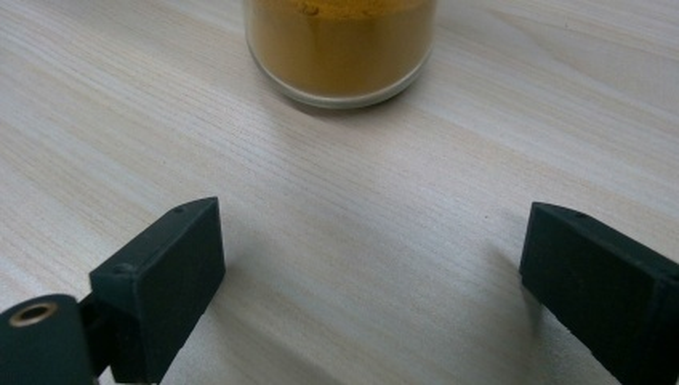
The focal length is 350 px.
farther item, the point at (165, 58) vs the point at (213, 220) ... point at (165, 58)
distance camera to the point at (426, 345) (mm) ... 98
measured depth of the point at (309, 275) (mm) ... 108
